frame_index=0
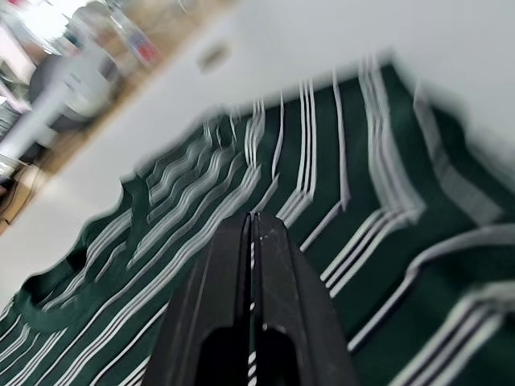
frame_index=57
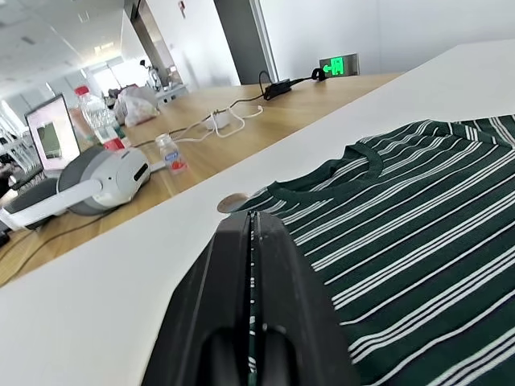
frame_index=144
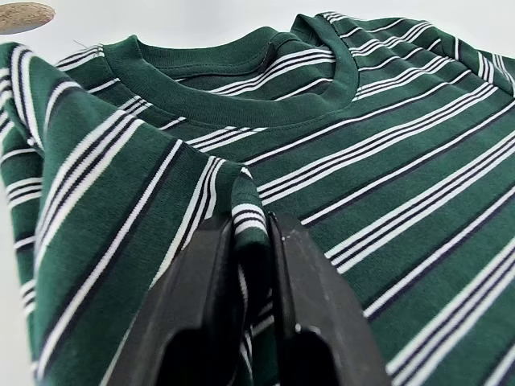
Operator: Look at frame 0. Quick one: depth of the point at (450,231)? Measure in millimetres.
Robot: 96 mm.
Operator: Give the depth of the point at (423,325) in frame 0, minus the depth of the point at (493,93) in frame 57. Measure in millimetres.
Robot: -312 mm.
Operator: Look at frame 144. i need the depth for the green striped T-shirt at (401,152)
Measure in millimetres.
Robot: 131 mm.
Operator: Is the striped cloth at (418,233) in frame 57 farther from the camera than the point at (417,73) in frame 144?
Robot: Yes.
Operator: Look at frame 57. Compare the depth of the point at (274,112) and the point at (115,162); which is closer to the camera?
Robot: The point at (115,162).
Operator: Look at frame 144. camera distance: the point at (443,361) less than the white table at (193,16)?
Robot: Yes.
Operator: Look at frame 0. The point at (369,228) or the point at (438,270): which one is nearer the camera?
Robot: The point at (438,270).
